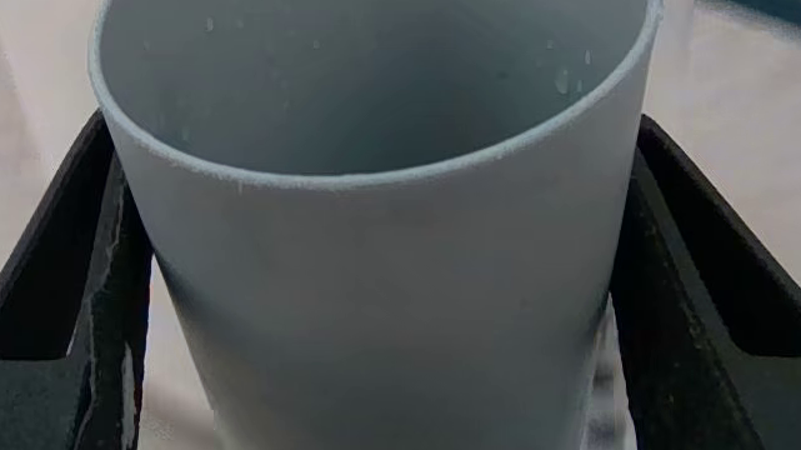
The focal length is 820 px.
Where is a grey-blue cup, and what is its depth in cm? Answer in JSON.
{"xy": [369, 56], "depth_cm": 13.8}
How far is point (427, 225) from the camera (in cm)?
7.6
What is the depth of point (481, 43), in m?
0.129
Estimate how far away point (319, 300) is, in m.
0.084
